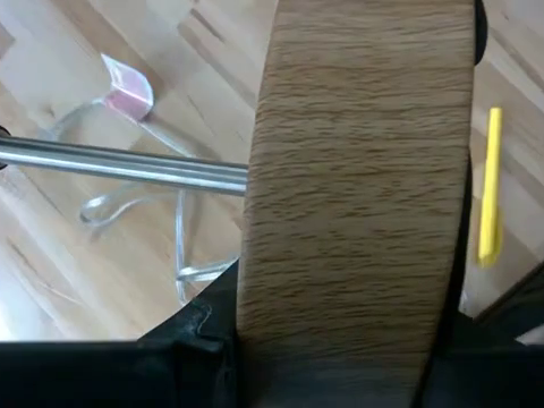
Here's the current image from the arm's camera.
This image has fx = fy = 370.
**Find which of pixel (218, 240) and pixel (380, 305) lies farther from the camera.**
Pixel (218, 240)

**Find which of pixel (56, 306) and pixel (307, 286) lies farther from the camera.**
Pixel (56, 306)

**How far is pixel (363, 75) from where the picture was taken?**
6.5 centimetres

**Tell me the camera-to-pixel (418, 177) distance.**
6.3 centimetres

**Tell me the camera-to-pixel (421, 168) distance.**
6.3 centimetres

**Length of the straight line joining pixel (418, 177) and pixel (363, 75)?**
2.1 centimetres

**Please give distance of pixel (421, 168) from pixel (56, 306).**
43.9 centimetres

